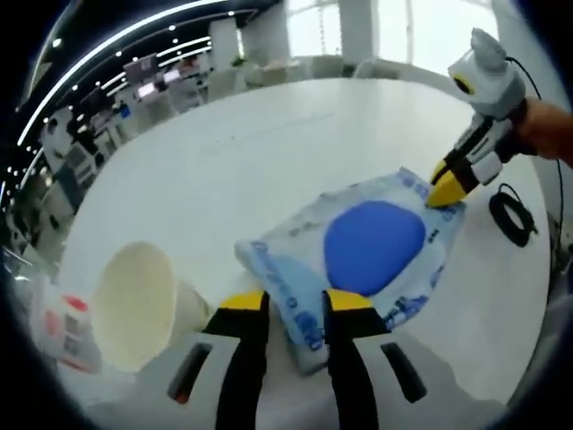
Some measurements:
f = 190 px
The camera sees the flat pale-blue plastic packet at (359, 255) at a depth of 13.8 centimeters.
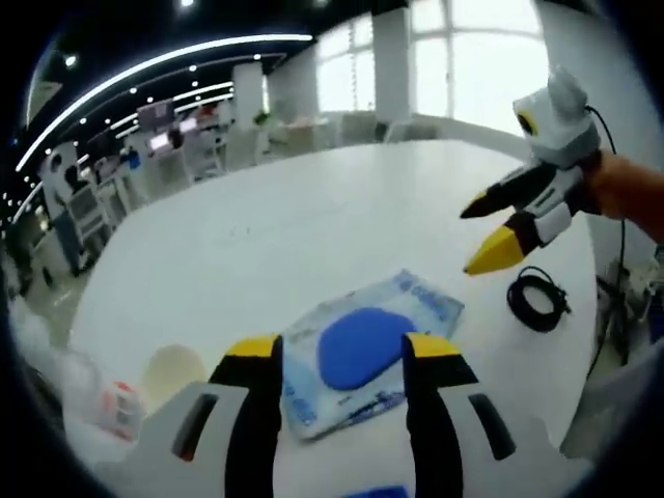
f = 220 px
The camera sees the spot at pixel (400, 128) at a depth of 127.0 centimeters.
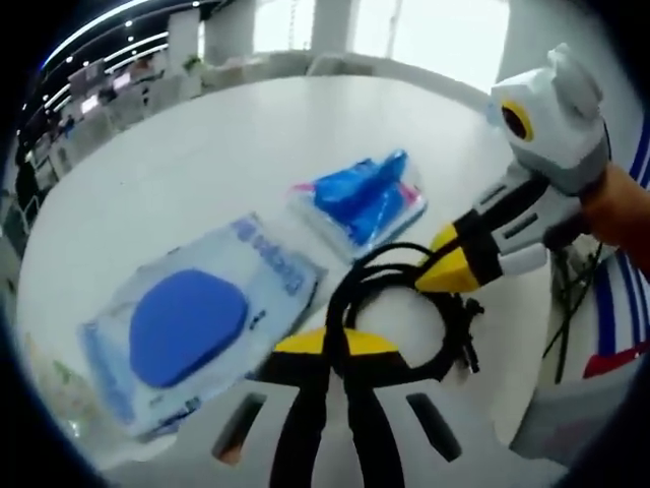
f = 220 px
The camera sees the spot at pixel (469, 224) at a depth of 13.6 centimeters.
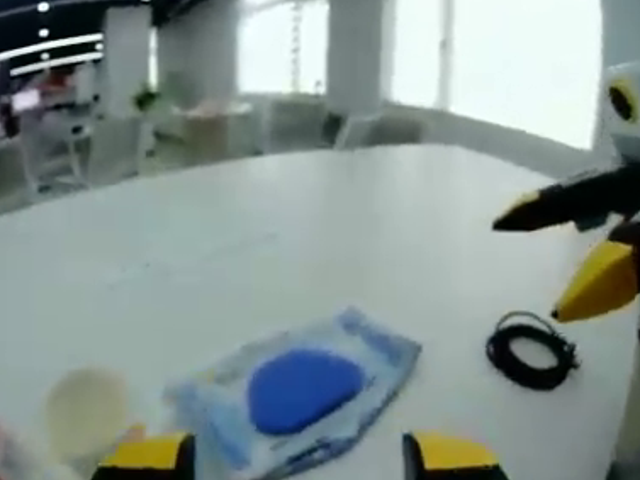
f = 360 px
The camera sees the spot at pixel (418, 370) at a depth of 32.9 centimeters.
